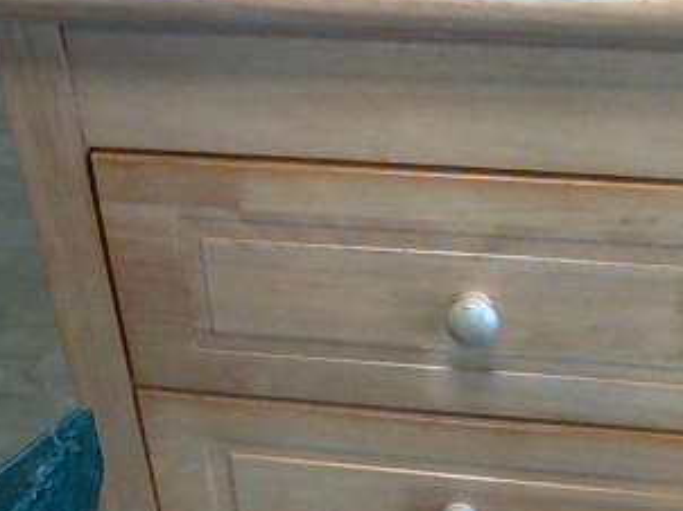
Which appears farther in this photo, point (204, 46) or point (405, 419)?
point (405, 419)

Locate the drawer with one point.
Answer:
[313,288]

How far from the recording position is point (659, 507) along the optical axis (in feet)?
1.632

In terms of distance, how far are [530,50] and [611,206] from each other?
3.31 inches

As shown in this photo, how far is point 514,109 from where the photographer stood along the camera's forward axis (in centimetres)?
38.1

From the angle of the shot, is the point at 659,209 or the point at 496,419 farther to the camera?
the point at 496,419

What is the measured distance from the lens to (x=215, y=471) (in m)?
0.544

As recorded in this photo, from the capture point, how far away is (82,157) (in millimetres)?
434

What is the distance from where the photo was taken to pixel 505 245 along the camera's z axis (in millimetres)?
420

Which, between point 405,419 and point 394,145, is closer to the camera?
point 394,145

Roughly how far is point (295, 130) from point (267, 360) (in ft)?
0.459

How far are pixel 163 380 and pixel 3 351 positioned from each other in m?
0.532

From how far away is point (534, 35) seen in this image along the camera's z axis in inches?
13.92

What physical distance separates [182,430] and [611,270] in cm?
26.3

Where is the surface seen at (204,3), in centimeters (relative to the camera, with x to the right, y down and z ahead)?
(-5.5, -10.3, 36.6)

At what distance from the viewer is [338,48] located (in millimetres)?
379

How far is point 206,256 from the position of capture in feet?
1.492

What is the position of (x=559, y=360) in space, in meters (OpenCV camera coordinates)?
(0.111, 0.053, 0.453)
